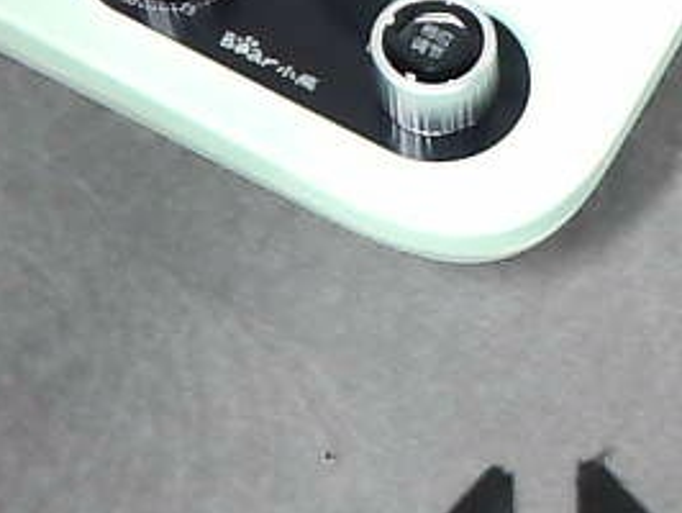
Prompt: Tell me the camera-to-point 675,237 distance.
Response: approximately 13.8 inches

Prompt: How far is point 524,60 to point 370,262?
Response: approximately 3.2 inches

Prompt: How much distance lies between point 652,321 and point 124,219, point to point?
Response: approximately 6.5 inches

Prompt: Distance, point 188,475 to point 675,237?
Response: approximately 6.3 inches

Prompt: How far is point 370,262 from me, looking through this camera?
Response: approximately 14.0 inches

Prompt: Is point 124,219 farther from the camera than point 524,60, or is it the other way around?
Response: point 124,219

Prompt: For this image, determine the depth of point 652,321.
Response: approximately 13.4 inches

